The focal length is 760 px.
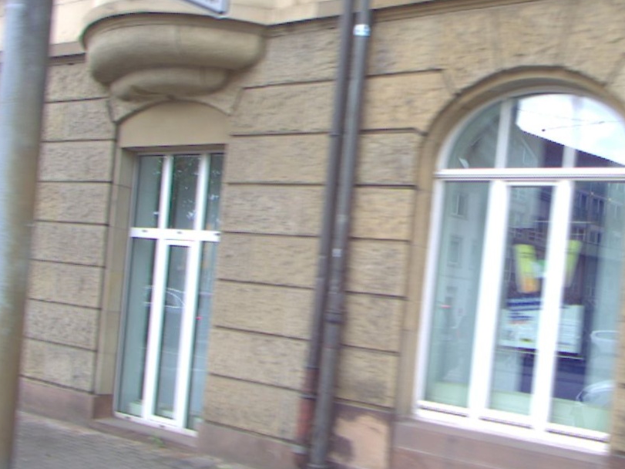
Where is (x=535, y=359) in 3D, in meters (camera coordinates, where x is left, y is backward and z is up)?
(-1.62, -5.32, -0.86)

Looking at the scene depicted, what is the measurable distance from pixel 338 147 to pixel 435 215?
88 centimetres

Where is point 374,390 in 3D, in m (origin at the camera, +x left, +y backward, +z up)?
(-0.45, -5.41, -1.08)

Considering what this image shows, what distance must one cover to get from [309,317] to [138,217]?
2644mm

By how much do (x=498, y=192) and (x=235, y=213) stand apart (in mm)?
2287

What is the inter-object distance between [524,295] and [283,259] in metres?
1.91

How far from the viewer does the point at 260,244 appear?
629 cm

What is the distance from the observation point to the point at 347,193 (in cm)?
565

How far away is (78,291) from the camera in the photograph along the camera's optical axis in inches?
305

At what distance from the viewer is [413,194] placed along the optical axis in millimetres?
5417

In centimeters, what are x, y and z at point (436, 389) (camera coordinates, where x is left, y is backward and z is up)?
(-91, -547, -110)

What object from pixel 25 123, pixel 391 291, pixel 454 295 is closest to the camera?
pixel 25 123

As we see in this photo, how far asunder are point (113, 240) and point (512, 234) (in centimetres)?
394

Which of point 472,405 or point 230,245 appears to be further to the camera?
point 230,245

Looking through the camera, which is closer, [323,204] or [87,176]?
[323,204]

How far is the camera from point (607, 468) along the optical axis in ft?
14.1

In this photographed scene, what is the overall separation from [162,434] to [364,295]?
2.55 meters

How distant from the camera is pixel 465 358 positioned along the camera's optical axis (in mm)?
5677

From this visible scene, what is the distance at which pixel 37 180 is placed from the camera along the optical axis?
13.5 ft

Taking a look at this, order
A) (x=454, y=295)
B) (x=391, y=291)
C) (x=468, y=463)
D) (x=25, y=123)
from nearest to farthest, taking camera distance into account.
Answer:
(x=25, y=123) → (x=468, y=463) → (x=391, y=291) → (x=454, y=295)

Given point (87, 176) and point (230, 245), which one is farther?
point (87, 176)

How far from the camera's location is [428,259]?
17.9 feet

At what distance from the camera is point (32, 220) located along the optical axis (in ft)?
13.5
